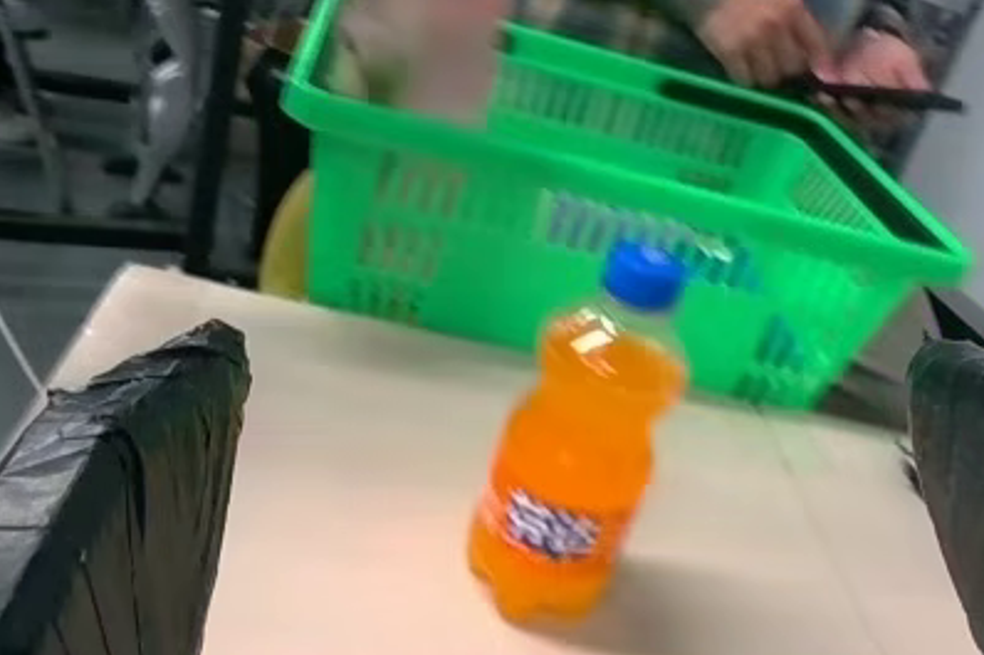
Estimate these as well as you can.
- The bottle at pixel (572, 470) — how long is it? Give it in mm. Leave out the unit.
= 159
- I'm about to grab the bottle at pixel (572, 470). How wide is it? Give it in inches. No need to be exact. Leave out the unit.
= 2
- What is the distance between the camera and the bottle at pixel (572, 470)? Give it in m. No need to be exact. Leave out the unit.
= 0.37
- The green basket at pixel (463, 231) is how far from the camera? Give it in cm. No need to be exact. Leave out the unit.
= 56
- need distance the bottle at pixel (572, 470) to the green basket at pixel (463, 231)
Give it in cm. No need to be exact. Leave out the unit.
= 22
